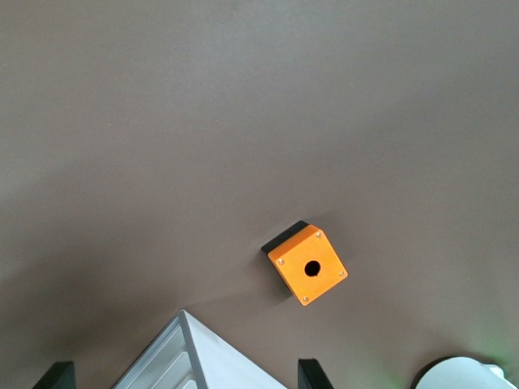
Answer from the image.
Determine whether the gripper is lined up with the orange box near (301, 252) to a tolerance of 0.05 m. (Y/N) N
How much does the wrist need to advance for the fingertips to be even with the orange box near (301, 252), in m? 0.310 m
